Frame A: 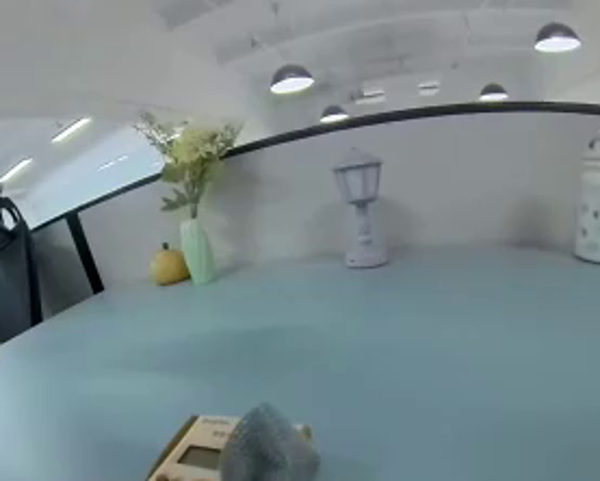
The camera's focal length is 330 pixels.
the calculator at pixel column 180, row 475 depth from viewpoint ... 0.124 m
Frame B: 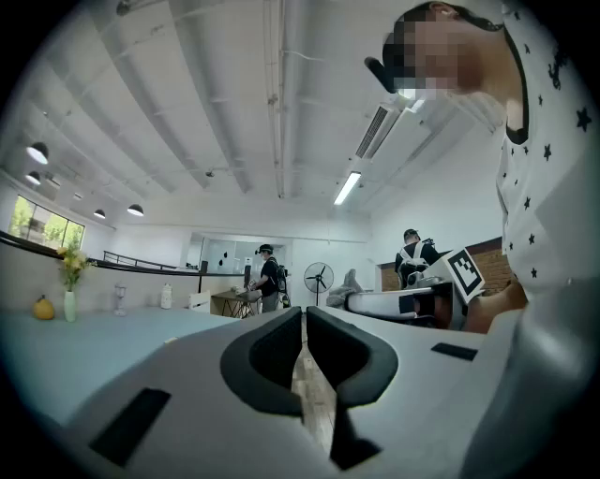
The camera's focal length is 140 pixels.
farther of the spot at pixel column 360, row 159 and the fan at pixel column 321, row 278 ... the fan at pixel column 321, row 278
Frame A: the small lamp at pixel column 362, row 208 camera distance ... 0.515 m
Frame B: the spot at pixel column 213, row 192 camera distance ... 3.548 m
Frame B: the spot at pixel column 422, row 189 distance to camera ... 2.085 m
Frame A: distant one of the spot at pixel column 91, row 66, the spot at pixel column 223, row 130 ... the spot at pixel column 91, row 66
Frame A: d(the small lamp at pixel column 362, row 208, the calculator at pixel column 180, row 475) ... 0.451 m
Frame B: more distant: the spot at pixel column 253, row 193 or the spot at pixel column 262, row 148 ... the spot at pixel column 253, row 193
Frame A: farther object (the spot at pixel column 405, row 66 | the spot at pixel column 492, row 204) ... the spot at pixel column 405, row 66
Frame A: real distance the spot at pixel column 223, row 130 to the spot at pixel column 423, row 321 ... 0.454 m
